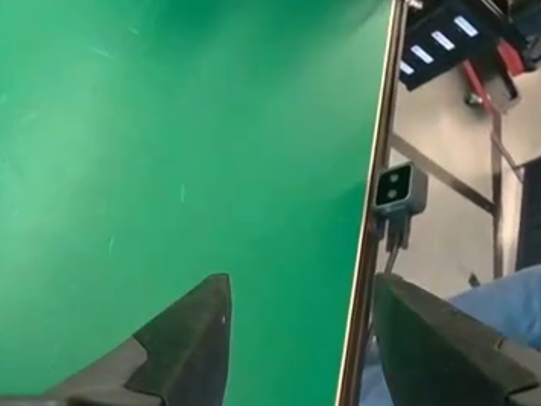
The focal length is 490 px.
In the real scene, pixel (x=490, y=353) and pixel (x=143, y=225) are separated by 314 millimeters, point to point.
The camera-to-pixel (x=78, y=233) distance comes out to 329 millimeters.
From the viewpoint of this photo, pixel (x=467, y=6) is 761 millimeters away.
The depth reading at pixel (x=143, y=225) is 358 millimeters.
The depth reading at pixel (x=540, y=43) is 807 millimeters.
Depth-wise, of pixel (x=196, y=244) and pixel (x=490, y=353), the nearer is pixel (x=490, y=353).
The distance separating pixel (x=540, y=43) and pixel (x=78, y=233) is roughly 793 millimeters.
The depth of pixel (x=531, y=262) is 2032 millimeters.
